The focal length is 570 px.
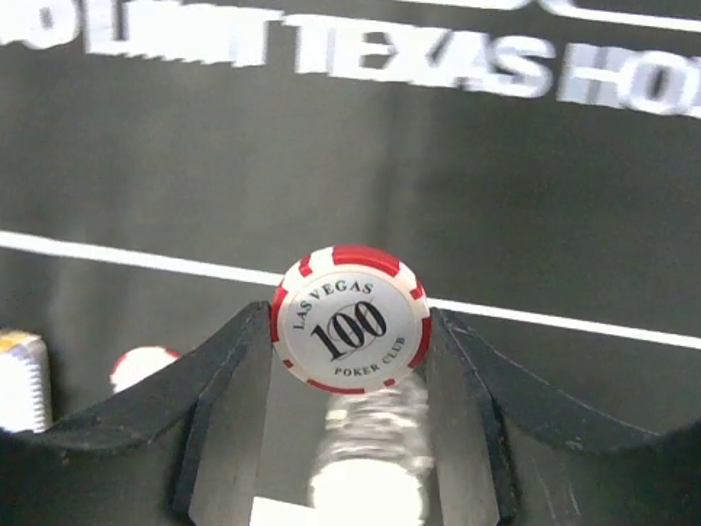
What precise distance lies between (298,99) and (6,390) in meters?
0.21

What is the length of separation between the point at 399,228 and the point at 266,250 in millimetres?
62

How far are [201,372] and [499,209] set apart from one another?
17.1cm

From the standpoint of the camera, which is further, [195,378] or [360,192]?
[360,192]

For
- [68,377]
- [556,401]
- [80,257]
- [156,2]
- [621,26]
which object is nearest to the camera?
[556,401]

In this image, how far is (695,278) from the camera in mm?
234

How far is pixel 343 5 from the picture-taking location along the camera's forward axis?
220 millimetres

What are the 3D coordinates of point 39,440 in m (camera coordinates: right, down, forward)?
(-0.023, 0.013, 0.043)

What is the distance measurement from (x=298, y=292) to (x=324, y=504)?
0.12 m

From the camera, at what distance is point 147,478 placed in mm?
59

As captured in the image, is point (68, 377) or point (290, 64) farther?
point (68, 377)

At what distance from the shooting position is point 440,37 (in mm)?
218

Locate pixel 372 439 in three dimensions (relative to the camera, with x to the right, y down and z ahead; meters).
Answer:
(0.009, 0.068, 0.223)

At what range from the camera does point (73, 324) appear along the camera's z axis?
0.29 metres

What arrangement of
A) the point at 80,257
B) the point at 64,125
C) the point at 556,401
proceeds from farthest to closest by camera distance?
the point at 80,257
the point at 64,125
the point at 556,401

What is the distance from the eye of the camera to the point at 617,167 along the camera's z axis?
22.5 centimetres

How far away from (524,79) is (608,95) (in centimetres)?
3.3

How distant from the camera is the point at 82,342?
0.972 feet

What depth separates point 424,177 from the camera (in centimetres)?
23.8

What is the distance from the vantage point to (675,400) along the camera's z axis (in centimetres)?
25.5

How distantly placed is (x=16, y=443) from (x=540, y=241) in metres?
0.23

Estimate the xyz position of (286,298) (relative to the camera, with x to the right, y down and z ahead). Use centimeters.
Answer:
(-1.5, 0.8, 13.7)

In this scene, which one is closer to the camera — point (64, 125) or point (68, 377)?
point (64, 125)
